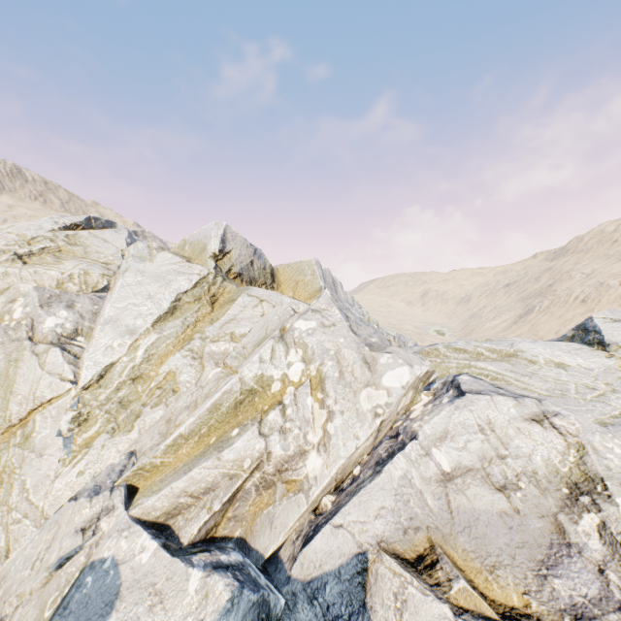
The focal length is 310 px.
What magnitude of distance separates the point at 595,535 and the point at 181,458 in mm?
8585

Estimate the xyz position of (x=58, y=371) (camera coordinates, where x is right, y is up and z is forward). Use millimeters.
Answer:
(-10276, -2475, 12672)

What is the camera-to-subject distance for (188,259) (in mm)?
17078

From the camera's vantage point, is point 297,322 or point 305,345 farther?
point 297,322

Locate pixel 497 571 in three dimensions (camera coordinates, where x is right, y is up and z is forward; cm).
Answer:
(301, -421, 500)

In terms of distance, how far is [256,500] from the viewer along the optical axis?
7262 millimetres

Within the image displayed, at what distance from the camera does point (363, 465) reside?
291 inches

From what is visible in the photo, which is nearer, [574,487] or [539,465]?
[574,487]

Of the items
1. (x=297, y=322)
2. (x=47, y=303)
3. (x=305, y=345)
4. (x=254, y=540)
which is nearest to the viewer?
(x=254, y=540)

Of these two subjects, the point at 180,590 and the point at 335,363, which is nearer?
the point at 180,590

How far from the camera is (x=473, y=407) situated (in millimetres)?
6699

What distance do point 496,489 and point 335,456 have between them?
300cm

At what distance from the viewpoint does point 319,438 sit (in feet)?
23.4

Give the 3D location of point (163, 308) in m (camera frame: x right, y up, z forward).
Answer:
(-6.82, 0.11, 14.41)

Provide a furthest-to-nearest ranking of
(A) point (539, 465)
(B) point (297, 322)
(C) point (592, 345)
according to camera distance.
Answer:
1. (C) point (592, 345)
2. (B) point (297, 322)
3. (A) point (539, 465)

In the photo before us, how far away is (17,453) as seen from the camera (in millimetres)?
11539

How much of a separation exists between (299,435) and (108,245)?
2071 cm

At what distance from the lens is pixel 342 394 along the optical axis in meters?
7.58

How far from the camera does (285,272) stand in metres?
21.1

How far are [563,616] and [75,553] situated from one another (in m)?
9.08

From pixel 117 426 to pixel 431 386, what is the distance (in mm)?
11349

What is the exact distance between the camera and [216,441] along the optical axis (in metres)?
7.82

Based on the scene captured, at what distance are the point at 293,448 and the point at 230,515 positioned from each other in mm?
2148
